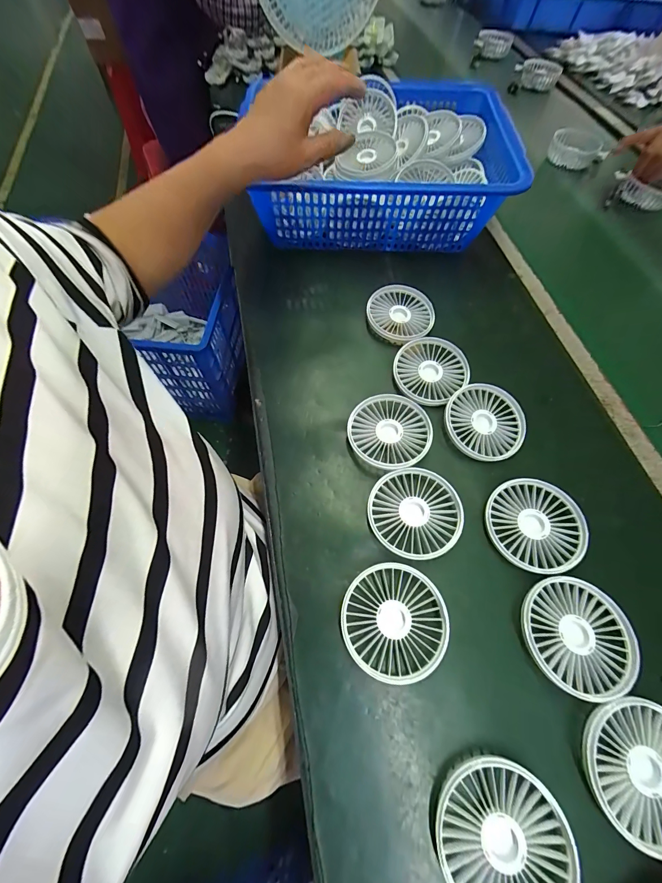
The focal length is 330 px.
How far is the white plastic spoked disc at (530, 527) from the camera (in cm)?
31.8
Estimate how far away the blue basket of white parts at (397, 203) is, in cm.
48.7
